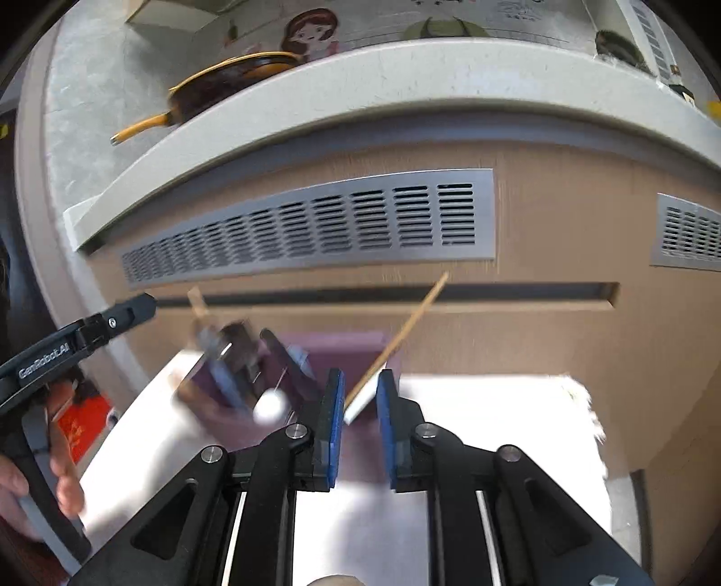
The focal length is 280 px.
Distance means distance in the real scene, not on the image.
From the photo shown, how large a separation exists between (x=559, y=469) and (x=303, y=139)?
0.38 meters

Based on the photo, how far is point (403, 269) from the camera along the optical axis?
10.20 inches

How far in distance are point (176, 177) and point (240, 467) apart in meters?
0.31

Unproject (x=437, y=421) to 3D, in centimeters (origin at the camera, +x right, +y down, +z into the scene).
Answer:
(7.9, 11.8, 25.6)

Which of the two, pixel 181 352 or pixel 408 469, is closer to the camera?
pixel 408 469

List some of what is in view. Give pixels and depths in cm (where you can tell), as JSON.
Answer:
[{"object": "white round-ended utensil", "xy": [269, 406], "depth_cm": 17.2}, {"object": "tray", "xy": [343, 347], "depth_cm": 22.5}, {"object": "chopstick", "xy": [397, 343]}]

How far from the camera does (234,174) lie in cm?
24.7

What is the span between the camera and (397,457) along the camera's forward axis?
7.2cm

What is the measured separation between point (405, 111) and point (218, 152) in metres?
0.17

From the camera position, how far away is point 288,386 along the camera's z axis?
0.732 feet

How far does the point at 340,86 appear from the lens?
0.16 meters

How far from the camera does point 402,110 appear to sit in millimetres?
177

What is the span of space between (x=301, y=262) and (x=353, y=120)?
15.1 centimetres

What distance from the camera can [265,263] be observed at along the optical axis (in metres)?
0.29

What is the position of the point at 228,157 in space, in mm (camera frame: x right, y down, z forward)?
(-132, -148, 227)

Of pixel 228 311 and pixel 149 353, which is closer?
pixel 228 311

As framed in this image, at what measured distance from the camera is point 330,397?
0.326ft

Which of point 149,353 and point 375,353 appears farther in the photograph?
point 149,353
